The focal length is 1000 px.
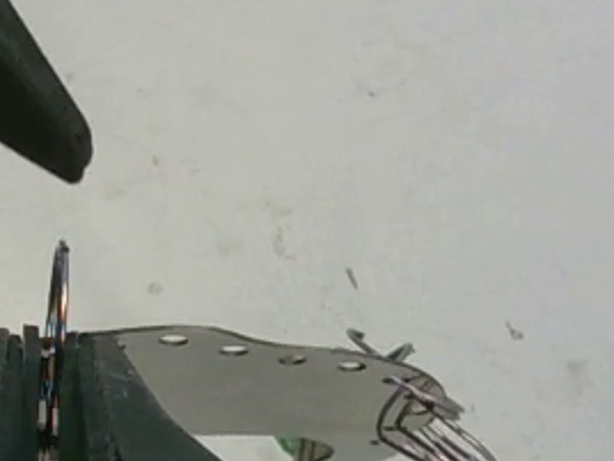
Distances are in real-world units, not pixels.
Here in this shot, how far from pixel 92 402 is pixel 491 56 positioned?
1.926 ft

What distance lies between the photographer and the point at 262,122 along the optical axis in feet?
1.932

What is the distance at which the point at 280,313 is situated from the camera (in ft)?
1.768

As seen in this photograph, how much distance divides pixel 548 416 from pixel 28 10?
36.6 cm

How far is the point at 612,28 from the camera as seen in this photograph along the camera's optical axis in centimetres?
70.8

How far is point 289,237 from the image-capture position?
22.08 inches

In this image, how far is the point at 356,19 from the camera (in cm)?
64.7

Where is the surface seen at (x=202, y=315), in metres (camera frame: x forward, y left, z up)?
(0.523, 0.055, -0.044)

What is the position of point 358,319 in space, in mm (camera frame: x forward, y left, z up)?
(552, -25, -48)

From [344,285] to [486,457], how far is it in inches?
4.39

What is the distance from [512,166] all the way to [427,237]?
0.258 feet

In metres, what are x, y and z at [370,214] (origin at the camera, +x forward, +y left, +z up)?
(0.585, -0.032, 0.009)

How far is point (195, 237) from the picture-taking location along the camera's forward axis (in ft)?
1.778

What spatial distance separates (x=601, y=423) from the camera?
57.1cm

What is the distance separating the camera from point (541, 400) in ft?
1.858

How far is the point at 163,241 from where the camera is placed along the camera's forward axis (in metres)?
0.535
